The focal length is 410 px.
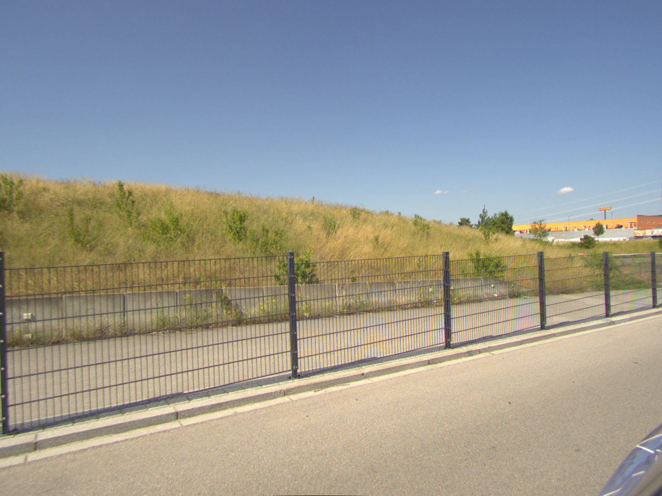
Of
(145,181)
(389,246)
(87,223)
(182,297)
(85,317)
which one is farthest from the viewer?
(145,181)

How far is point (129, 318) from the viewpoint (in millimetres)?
7840

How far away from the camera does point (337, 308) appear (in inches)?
407

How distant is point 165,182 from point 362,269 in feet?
46.4

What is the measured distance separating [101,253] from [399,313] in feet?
30.2

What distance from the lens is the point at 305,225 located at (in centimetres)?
1929

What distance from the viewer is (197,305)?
8726 millimetres

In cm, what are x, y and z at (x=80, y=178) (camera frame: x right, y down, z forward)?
(-1288, -344, 2071)

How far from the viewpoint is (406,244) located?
20135 mm

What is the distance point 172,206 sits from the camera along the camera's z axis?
17144mm

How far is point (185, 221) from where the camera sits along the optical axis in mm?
16168

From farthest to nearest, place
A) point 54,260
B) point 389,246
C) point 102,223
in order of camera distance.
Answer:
1. point 389,246
2. point 102,223
3. point 54,260

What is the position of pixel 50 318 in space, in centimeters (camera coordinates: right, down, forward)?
(-496, 119, 713)

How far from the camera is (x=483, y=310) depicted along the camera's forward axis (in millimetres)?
10746

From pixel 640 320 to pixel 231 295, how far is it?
8.52 m

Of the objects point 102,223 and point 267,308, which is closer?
point 267,308

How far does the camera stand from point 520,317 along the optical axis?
9209 millimetres

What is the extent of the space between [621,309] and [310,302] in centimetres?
760

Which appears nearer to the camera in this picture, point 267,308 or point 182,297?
point 182,297

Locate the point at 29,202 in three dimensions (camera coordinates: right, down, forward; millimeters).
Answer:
(-11419, -1646, 15218)

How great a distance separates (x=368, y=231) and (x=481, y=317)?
37.0 ft

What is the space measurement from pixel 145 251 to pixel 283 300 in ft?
18.5

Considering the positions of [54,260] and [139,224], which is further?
[139,224]
